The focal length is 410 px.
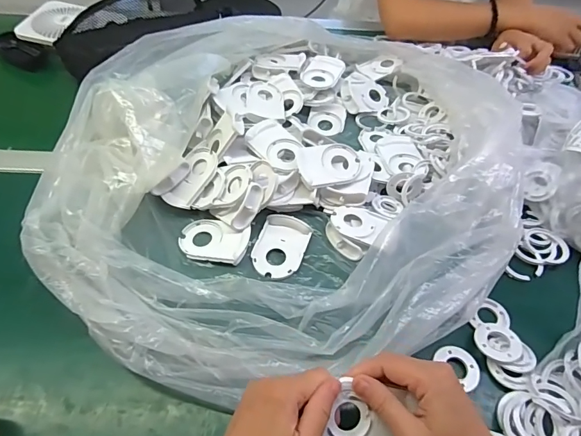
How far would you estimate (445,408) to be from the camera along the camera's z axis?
0.939ft

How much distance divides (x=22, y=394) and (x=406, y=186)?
0.468 metres

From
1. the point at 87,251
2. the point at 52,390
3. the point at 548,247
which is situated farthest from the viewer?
the point at 548,247

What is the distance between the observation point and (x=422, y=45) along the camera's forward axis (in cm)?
80.1

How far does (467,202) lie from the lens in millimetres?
465

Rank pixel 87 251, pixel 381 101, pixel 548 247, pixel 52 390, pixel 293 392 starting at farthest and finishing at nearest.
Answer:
pixel 381 101 > pixel 548 247 > pixel 87 251 > pixel 52 390 > pixel 293 392

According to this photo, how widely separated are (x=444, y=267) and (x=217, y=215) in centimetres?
27.0

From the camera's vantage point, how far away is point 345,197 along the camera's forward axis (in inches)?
20.26

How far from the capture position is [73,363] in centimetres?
39.1

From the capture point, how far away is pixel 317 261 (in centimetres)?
48.1

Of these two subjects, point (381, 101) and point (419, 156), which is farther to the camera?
point (381, 101)

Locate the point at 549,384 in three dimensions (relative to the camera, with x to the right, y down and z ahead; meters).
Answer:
(0.245, 0.157, 0.387)

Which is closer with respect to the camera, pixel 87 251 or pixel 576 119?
pixel 87 251

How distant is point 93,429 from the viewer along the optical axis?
0.360 meters

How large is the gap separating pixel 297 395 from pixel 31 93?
694mm

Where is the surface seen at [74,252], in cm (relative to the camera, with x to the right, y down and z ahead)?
(-21.6, 3.4, 41.0)

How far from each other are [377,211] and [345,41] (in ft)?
1.271

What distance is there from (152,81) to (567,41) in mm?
735

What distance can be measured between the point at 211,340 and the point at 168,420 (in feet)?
0.258

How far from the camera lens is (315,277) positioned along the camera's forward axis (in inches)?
18.63

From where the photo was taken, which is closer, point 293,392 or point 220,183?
point 293,392

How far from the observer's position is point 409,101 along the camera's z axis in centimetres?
68.0

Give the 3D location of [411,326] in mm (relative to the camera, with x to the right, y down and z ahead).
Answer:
(111, 99, 377)
